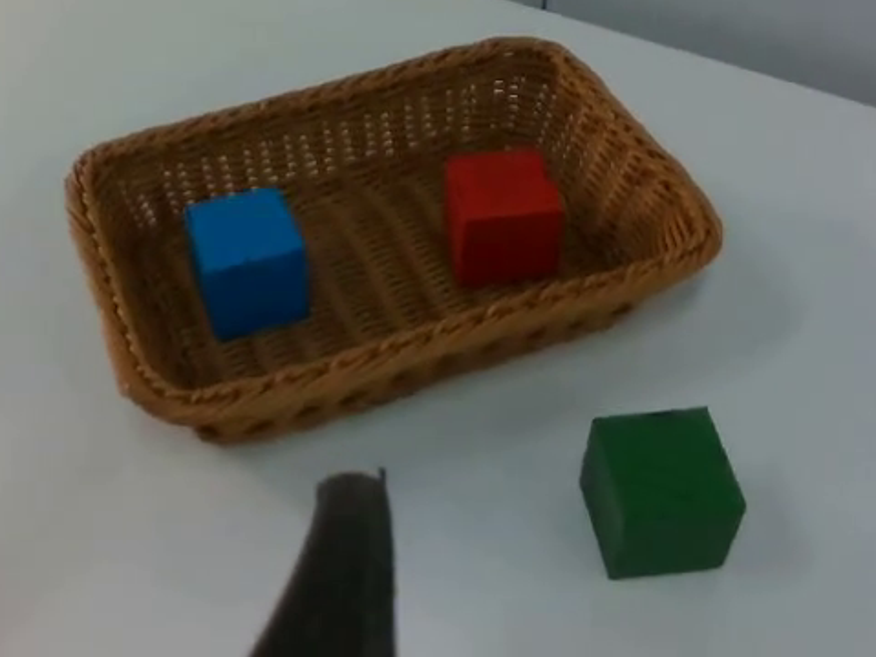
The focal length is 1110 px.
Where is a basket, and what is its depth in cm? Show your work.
Position in the image: (106, 310)
Edges: (103, 318), (658, 143)
Size in the image = √((658 - 103)² + (318 - 143)²) = 582 px
Real size ≈ 28.7 cm
Depth = focal length × real size / size in the image = 1110 × 28.7 / 582 = 54.7 cm
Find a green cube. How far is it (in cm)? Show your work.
Position in the image: (662, 489)
Edges: (654, 413), (670, 573)
Size in the image = √((670 - 654)² + (573 - 413)²) = 161 px
Real size ≈ 6.6 cm
Depth = focal length × real size / size in the image = 1110 × 6.6 / 161 = 45.5 cm
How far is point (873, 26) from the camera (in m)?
0.671
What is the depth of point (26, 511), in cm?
51.1
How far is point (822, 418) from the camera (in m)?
0.521
